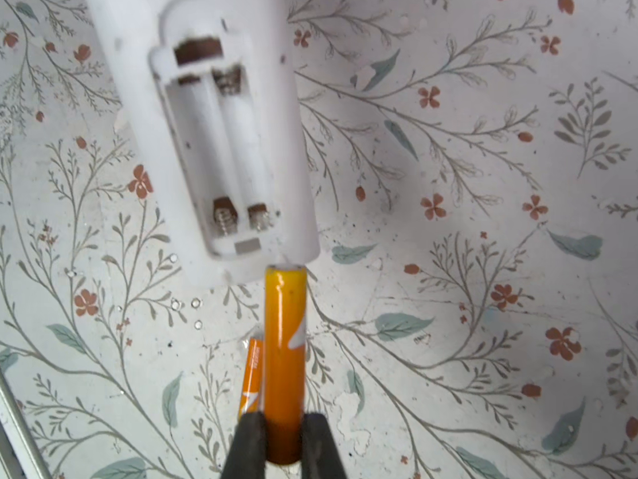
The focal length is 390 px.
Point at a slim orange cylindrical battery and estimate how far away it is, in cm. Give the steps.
Pixel: (286, 281)
Edge pixels: (282, 464), (285, 267)
Apparent size = √((285 − 282)² + (464 − 267)²) = 197 px
Physical size ≈ 4.2 cm
Distance = focal length × physical size ÷ apparent size = 390 × 4.2 ÷ 197 = 8.3 cm
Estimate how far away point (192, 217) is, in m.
0.12
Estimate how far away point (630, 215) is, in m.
0.21
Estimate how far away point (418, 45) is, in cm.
23.8
